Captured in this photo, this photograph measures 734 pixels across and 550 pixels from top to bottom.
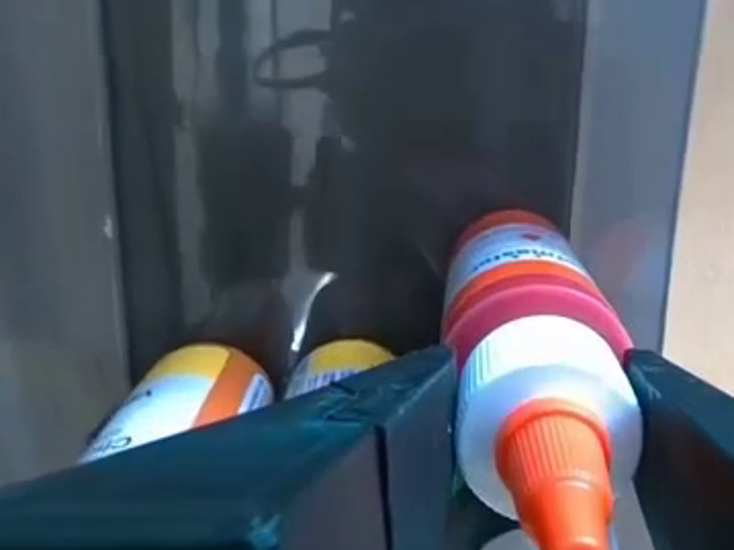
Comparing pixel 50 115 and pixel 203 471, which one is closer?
pixel 203 471

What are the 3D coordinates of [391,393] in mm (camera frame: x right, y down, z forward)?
(3, 15, 83)

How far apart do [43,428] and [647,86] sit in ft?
0.596

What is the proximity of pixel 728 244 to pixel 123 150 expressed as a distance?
0.161 meters

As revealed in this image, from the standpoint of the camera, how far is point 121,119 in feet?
0.545

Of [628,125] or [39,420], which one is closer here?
[628,125]

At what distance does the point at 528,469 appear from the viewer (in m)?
0.080

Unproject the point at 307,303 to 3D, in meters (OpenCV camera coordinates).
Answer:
(-0.015, 0.007, 0.181)

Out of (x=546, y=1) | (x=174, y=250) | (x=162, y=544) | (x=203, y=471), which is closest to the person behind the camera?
(x=162, y=544)

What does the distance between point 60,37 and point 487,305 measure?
4.63 inches

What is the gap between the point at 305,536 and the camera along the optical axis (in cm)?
4.3

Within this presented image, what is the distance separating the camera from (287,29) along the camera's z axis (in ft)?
0.522

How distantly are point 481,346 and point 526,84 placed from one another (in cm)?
8.9

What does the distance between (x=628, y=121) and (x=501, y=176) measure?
0.120ft

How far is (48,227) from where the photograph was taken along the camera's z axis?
0.574 feet

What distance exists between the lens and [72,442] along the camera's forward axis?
0.194 metres

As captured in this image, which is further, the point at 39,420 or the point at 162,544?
the point at 39,420

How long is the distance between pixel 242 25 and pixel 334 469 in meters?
0.128

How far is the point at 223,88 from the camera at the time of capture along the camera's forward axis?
0.537 feet

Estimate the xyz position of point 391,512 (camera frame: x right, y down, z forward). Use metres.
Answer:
(0.003, 0.022, 0.064)

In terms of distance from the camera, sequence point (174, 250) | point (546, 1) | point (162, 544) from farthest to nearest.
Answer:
point (174, 250), point (546, 1), point (162, 544)

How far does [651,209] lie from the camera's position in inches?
6.77

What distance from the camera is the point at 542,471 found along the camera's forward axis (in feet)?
0.257
